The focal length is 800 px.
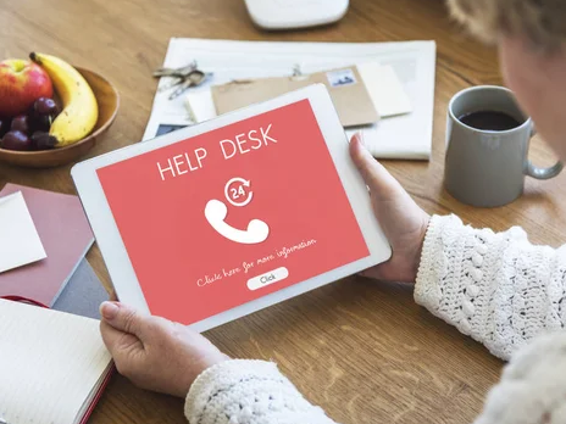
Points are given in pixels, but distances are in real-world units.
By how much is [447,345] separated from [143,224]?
36 cm

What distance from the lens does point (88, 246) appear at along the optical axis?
3.26 ft

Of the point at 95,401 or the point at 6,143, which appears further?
the point at 6,143

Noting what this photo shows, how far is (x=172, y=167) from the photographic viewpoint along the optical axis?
937mm

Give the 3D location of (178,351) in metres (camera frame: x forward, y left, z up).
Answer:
(0.84, 0.11, -0.15)

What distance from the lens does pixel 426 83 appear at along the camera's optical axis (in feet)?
3.89

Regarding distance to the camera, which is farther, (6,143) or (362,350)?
(6,143)

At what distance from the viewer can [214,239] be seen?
916 mm

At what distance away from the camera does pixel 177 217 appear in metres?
0.92

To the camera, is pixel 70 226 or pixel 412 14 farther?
pixel 412 14

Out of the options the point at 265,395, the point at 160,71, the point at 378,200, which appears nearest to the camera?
the point at 265,395

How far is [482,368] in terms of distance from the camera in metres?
0.85

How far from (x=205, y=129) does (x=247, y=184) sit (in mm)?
84

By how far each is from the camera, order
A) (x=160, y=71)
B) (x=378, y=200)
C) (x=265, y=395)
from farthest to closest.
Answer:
(x=160, y=71) > (x=378, y=200) > (x=265, y=395)

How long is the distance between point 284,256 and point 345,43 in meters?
0.49

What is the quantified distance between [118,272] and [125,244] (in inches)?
1.3

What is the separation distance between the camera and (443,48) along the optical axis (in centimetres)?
125

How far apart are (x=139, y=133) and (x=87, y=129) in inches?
3.1

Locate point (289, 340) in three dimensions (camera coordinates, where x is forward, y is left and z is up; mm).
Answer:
(899, -8, -144)

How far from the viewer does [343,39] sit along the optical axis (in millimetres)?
1282

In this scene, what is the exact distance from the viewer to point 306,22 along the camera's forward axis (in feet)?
4.21

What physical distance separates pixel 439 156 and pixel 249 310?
0.36 m

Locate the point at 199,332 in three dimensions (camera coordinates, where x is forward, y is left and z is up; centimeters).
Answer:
(89, 9, -13)
